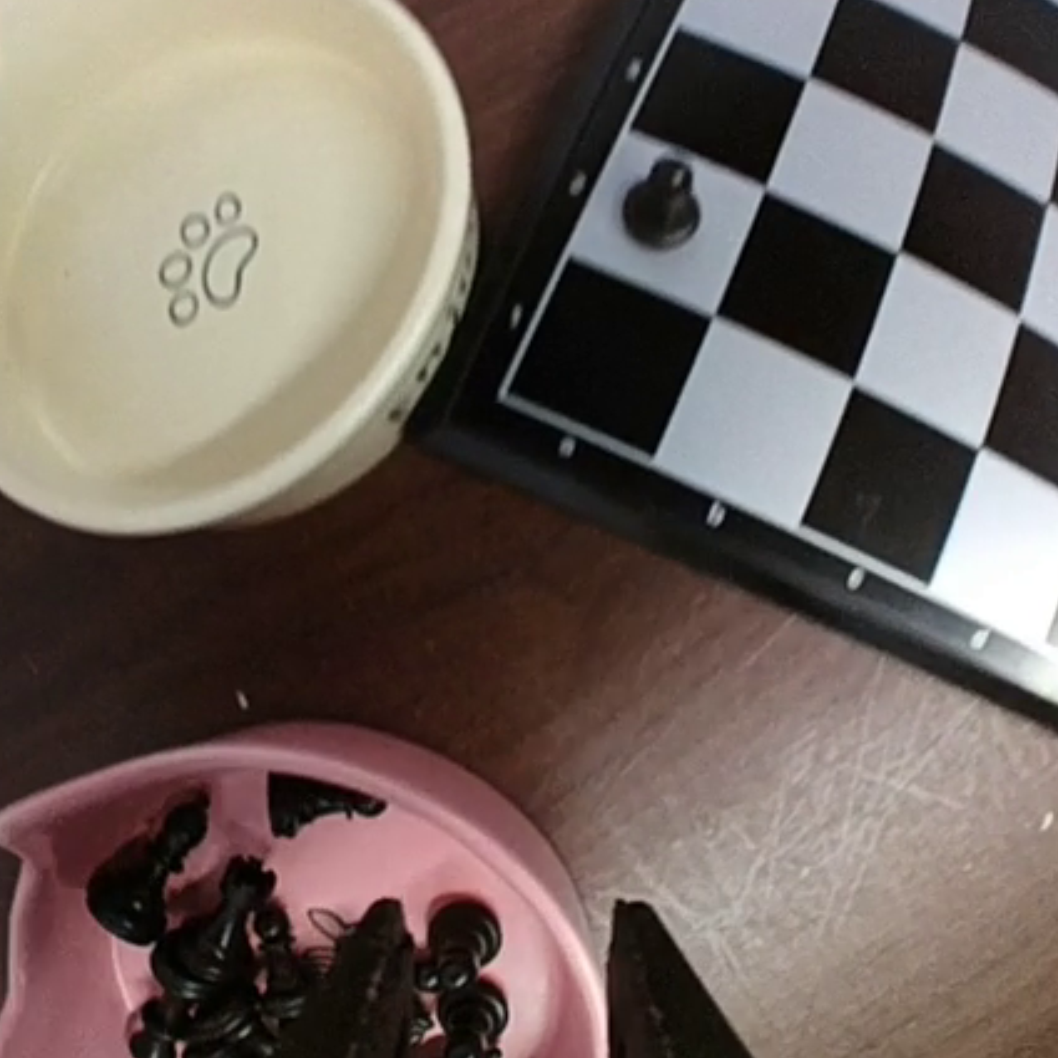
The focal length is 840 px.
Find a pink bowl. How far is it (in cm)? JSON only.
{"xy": [548, 989], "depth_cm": 16.2}
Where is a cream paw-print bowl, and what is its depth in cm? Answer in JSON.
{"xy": [168, 294], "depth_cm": 17.5}
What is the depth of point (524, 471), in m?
0.163
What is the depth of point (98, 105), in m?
0.176
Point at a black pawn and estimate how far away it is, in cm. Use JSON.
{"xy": [660, 205], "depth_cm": 15.5}
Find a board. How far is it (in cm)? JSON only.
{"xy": [942, 392], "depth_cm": 15.7}
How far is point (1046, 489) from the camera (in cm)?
15.4
